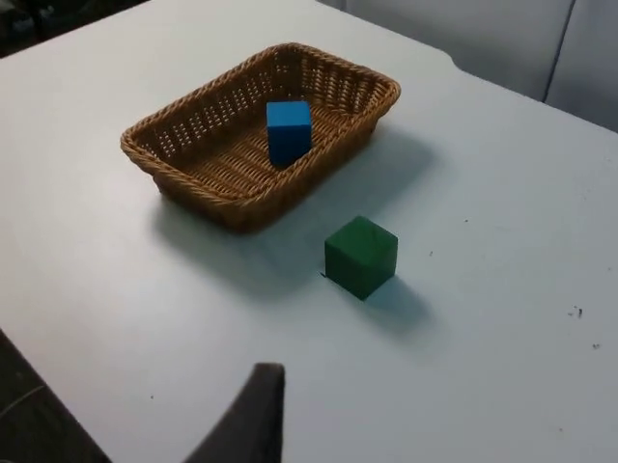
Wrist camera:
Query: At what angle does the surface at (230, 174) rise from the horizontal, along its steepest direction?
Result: about 1°
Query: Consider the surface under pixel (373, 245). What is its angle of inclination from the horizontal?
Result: about 2°
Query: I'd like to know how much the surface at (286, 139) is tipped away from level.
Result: about 90°
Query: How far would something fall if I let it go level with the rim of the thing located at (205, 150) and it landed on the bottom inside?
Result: about 2.4 in
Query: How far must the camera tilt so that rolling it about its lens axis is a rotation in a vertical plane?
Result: about 44°
